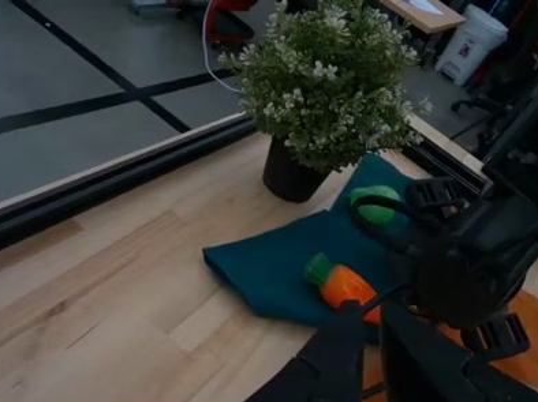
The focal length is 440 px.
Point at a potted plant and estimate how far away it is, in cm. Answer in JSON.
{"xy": [321, 70], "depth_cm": 37.0}
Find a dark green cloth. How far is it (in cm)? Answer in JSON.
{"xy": [261, 263], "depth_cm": 42.0}
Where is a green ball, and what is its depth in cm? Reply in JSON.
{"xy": [378, 218], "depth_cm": 53.0}
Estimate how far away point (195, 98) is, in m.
2.329
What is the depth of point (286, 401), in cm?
6.1
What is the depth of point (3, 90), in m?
1.732
